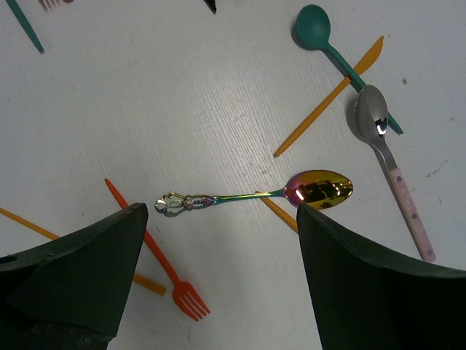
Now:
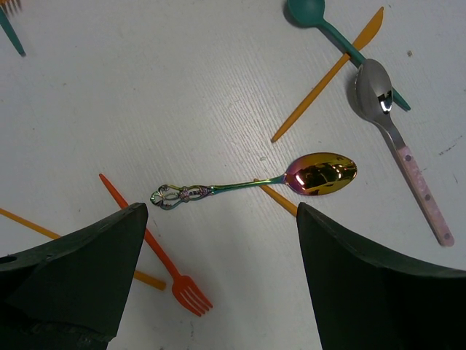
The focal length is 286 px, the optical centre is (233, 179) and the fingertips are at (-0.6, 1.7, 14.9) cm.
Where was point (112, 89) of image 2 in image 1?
[122, 96]
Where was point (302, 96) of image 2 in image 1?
[305, 115]
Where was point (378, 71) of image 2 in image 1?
[376, 97]
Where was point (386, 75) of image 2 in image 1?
[383, 101]
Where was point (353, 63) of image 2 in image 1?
[353, 87]
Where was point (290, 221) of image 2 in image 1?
[287, 232]
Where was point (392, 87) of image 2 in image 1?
[387, 111]
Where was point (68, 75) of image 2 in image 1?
[78, 79]
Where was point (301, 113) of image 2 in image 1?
[303, 131]
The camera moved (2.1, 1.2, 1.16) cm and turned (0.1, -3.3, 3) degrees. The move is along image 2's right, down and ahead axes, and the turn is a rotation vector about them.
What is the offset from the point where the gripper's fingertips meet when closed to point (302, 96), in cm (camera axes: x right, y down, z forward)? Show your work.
Match in image 1: (305, 115)
Lens distortion: small
Corrected for the turn = (305, 115) rotated by (-0.1, 3.3, -3) degrees = (319, 110)
Parallax in x = 319 − 302 = 17 px
Pixels from centre = 319 − 233 = 86 px
Depth = (focal length × move right − pixels from centre × move ahead) / parallax = (286 × 2.1 − 86 × 1.16) / 17 = (600.6 − 99.76) / 17 = 500.84 / 17 = 29.5 cm
Right of the camera = (x − centre x) × depth / focal length = (302 − 233) × 29.5 / 286 = 7.1 cm
Down from the camera = (y − centre y) × depth / focal length = (96 − 179) × 29.5 / 286 = -8.6 cm
From the fingertips = (right, down, depth) − fingertips = (7.1, -8.6, 29.5) − (-0.6, 1.7, 14.9) = (7.7, -10.3, 14.6) cm
Is that point where the fingertips would close? no
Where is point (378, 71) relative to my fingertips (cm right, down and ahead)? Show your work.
Match in image 1: (376, 97)
Lens distortion: small
Corrected for the turn = (376, 97) rotated by (-0.1, 3.3, -3) degrees = (392, 87)
Parallax in y = 87 − 71 = 16 px
Pixels from centre = 87 − 179 = -92 px
Depth = (focal length × move down − pixels from centre × move ahead) / parallax = (286 × 1.2 − (-92) × 1.16) / 16 = (343.2 − (-106.72)) / 16 = 449.92 / 16 = 28.1 cm
Right of the camera ≈ 14.4 cm
Down from the camera ≈ -10.7 cm
From the fingertips = (right, down, depth) − fingertips = (14.4, -10.7, 28.1) − (-0.6, 1.7, 14.9) = (15.0, -12.4, 13.2) cm
Is that point where the fingertips would close? no
